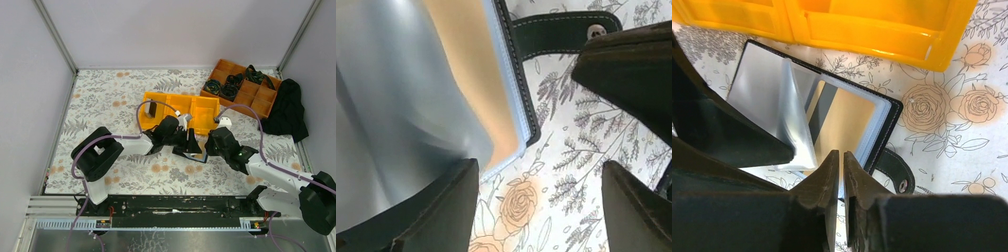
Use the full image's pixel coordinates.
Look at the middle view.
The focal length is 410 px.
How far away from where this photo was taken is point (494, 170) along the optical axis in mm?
198

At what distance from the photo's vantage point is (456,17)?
165mm

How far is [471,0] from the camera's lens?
0.17 m

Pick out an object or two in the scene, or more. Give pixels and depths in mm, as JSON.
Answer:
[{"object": "card holder", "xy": [380, 63], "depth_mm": 131}]

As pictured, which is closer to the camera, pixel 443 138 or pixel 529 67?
pixel 443 138

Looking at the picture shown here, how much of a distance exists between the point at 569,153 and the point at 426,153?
120 millimetres

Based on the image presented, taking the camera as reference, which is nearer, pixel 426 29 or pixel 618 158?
pixel 426 29

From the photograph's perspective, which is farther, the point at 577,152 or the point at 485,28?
the point at 577,152

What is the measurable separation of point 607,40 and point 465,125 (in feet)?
0.20

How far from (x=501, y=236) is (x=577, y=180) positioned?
0.215 ft

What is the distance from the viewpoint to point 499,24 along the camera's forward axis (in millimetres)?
185

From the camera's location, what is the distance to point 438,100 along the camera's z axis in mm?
142

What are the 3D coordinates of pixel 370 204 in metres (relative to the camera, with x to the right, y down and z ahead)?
(-0.049, 0.029, 0.158)

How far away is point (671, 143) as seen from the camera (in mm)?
140

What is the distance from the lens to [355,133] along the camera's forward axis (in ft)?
0.50

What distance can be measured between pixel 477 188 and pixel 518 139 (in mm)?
52

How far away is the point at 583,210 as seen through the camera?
263mm

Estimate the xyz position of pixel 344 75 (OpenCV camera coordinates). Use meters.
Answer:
(-0.050, -0.016, 0.133)
